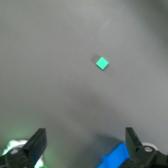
(1) Test item: indicate whether the green cube located at (102,63) is located left or right of the gripper. Reply in plain English.
Solution: Right!
(2) How far ahead along the tool axis is the green cube located at (102,63) from the TCP? Reply in plain English.
Solution: Something like 37.0 centimetres.
(3) Should the gripper go up or down in the onboard camera view so it's aimed squarely at the green cube located at (102,63)? Reply in plain English.
Solution: Move the hand up.
